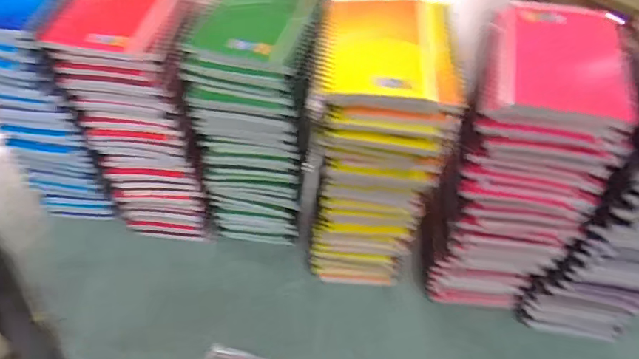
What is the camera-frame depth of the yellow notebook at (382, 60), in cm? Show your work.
Opposite edges: (318, 74), (461, 74)
True span across the line of sight ≈ 11.2 cm
Apparent span = 461 - 318 = 143 px
Focal length ≈ 490 px
Distance from the camera = focal length * true span / apparent span = 490 * 11.2 / 143 = 38.4 cm
